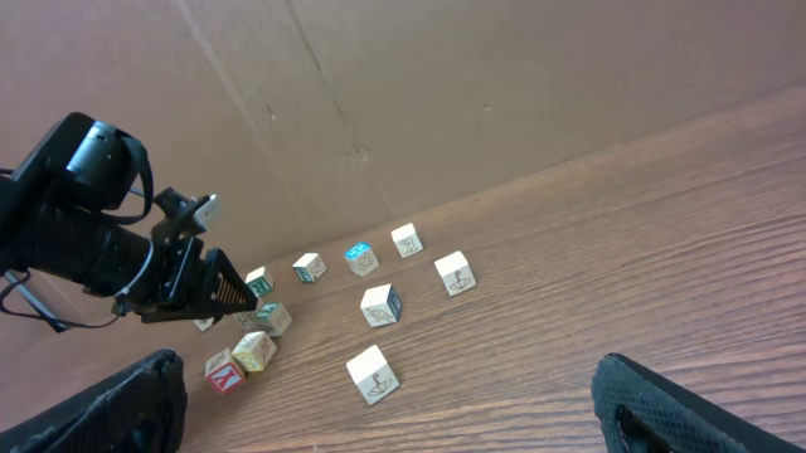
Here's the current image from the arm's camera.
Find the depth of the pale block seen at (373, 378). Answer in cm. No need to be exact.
about 33 centimetres
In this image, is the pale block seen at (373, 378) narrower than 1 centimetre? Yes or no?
no
